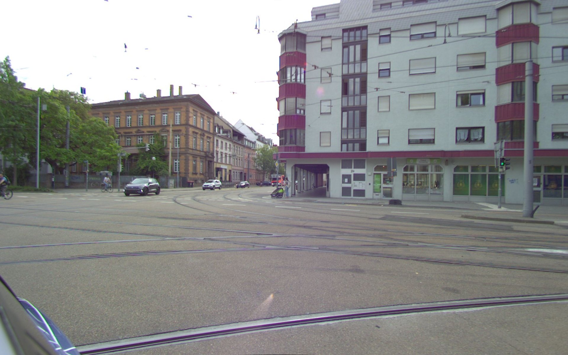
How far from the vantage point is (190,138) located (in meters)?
53.5

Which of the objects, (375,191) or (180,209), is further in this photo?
(375,191)

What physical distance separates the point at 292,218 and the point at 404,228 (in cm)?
392

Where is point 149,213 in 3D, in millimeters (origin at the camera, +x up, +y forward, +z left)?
(-1450, 11828, 5212)

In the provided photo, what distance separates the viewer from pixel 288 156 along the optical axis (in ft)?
84.7

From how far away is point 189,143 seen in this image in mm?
52772

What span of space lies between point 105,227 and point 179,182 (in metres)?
42.3

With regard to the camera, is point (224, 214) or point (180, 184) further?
point (180, 184)

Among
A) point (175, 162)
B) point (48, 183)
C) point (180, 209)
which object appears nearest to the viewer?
point (180, 209)

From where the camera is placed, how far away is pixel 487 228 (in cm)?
962

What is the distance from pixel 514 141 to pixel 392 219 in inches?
641

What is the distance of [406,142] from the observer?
78.9ft

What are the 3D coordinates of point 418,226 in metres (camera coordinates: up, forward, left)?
(-1.59, 9.65, -4.54)

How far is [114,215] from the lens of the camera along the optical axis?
10958 millimetres

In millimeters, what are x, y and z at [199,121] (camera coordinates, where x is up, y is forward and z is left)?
(10252, 56602, 15435)

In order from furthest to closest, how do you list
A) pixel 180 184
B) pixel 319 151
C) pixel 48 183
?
pixel 180 184 > pixel 48 183 > pixel 319 151

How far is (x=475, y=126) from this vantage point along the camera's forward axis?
22634mm

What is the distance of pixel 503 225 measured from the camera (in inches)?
410

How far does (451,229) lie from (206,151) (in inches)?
2147

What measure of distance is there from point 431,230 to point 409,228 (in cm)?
63

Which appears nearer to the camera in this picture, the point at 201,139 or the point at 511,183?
the point at 511,183

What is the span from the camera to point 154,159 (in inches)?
1952

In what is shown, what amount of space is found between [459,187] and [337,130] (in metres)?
10.5
